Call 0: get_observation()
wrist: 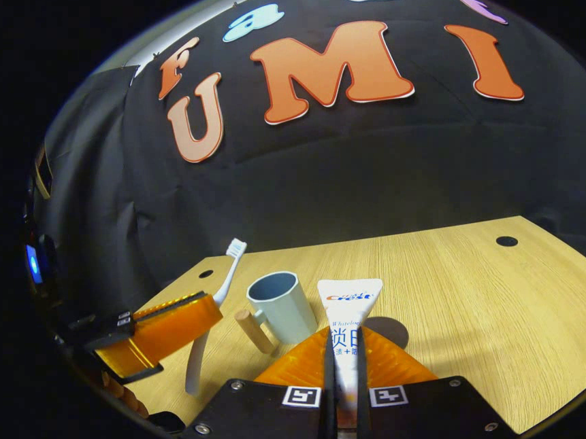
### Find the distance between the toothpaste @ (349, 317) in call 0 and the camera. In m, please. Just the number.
0.130

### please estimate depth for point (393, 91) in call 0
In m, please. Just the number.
0.362

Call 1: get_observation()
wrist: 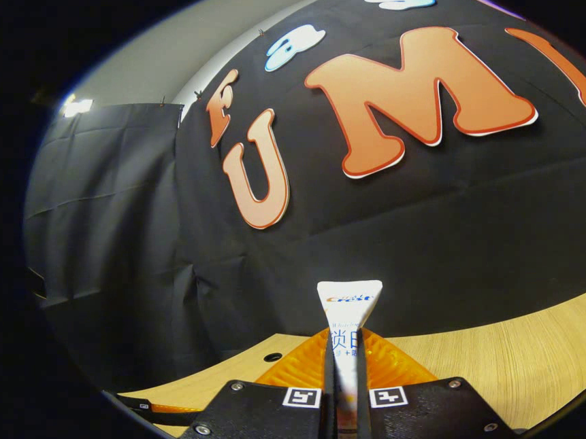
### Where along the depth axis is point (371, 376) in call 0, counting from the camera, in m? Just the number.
0.071

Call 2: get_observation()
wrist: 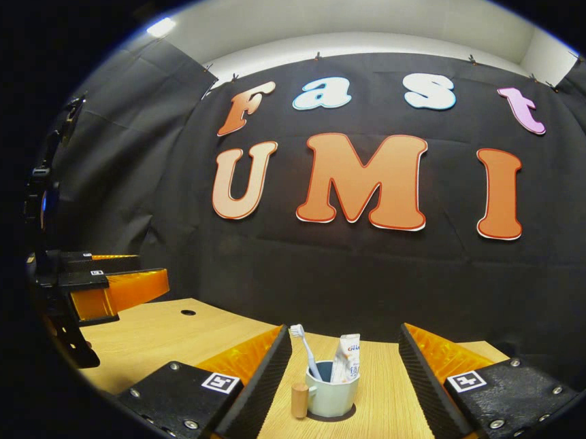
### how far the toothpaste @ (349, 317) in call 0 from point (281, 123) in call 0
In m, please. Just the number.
0.518

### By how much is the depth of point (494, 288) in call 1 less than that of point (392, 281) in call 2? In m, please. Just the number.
0.277

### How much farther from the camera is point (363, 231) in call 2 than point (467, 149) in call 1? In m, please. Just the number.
0.322

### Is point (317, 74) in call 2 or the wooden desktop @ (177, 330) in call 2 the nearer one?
wooden desktop @ (177, 330) in call 2

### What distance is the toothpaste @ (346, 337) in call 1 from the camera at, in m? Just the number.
0.111

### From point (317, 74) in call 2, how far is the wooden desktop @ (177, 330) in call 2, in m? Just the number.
1.176

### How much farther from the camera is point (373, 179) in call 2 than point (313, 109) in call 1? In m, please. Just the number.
0.139

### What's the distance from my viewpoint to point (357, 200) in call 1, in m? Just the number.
0.378

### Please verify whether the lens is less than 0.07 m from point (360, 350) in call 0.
no

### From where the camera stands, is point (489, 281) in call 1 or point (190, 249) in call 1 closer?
point (489, 281) in call 1

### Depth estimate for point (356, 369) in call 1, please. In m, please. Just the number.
0.077

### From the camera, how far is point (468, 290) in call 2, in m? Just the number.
0.395

